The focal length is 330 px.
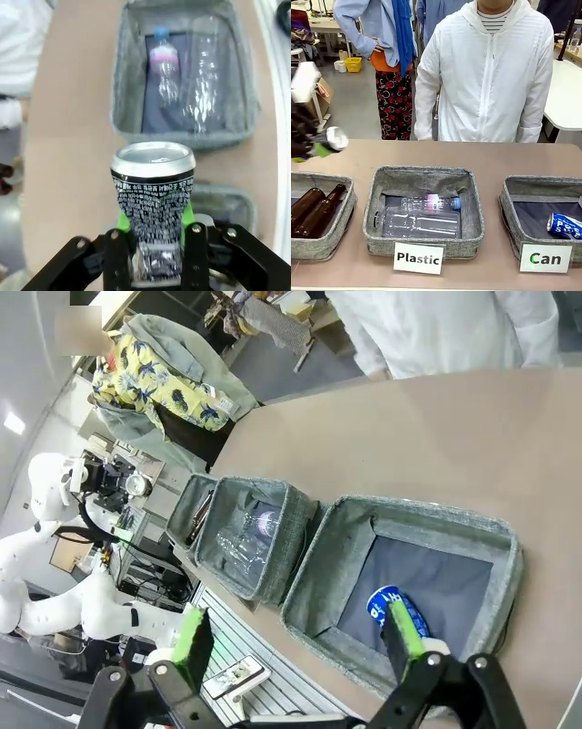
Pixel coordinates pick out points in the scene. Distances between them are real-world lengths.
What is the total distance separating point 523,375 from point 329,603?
497 mm

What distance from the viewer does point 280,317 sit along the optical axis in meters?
2.311

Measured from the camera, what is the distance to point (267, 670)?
0.739m

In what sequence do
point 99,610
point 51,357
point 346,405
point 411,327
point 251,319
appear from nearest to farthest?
point 411,327
point 346,405
point 99,610
point 251,319
point 51,357

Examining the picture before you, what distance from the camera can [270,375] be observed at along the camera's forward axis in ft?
11.692

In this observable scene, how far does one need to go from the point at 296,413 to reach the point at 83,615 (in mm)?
854

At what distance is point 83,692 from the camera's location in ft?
10.135

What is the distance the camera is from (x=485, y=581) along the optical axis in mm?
346

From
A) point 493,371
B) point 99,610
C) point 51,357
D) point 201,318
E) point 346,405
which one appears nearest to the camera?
point 493,371

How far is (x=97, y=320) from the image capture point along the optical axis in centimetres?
93.5

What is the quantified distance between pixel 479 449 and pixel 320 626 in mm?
365

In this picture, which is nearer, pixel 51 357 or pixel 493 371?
pixel 493 371

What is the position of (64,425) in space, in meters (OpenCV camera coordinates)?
(-3.914, -1.575, 4.541)

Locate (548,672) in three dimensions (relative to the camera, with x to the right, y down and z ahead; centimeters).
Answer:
(28.0, 16.8, 24.6)

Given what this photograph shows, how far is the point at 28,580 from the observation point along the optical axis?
4.192 meters

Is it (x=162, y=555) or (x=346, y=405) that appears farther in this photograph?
(x=162, y=555)

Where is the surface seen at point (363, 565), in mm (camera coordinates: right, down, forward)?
(113, 75, 501)

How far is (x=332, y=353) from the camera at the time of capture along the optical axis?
8.960 ft

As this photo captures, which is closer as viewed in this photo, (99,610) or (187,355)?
(99,610)

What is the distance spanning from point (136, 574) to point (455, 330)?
2476 mm

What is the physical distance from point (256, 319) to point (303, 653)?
2.485 meters

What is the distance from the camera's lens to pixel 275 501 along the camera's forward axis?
66.1 centimetres

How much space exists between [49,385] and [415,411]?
5.425m
